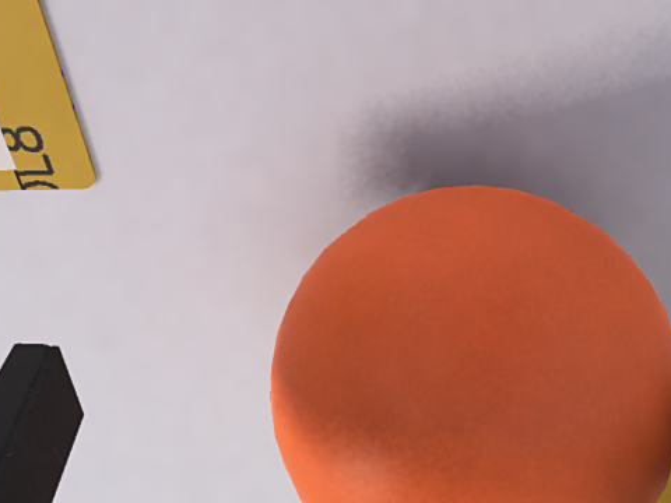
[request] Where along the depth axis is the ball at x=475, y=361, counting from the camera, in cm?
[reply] Around 10.3 centimetres
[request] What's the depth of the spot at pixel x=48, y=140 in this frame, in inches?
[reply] Around 5.8 inches
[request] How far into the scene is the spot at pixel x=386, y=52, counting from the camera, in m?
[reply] Around 0.132 metres
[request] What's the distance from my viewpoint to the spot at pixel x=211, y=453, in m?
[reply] Around 0.210 metres
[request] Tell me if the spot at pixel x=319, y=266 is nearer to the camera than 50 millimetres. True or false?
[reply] False
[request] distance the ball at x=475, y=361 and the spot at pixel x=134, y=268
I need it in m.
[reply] Around 0.089 metres
